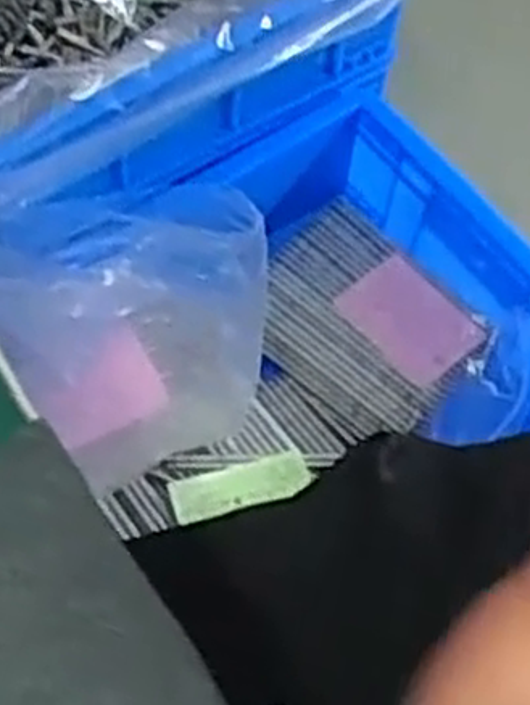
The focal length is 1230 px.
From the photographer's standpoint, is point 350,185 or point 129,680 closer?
point 129,680

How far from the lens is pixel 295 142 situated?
2.898 ft

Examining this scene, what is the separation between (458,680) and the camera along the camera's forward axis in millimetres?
155

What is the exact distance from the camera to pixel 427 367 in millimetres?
873

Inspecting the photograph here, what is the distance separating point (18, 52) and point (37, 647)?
0.752 m

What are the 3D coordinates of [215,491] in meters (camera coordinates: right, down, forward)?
(-0.033, 0.091, 0.813)

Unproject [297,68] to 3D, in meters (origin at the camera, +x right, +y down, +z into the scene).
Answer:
(0.023, -0.200, 0.852)

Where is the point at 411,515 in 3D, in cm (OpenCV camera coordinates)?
(4.9, 5.4, 41.1)

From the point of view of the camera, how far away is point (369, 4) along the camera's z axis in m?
0.810

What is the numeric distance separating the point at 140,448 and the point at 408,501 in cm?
40.3

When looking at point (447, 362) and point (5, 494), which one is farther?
point (447, 362)

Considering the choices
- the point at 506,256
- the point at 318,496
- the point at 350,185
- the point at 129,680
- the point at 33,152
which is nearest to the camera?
the point at 129,680

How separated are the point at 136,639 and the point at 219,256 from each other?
1.787ft

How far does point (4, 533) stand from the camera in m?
0.166

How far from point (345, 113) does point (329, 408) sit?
21.3 cm

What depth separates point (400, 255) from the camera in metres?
0.921

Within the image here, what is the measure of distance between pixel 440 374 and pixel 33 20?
381mm

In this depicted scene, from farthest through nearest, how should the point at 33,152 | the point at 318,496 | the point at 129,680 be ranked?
the point at 33,152, the point at 318,496, the point at 129,680

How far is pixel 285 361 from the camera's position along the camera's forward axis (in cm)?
88.2

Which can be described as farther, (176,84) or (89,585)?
(176,84)

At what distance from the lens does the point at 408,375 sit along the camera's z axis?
870 mm

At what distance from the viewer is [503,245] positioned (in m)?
0.846

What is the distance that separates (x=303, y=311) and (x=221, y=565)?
0.486 meters
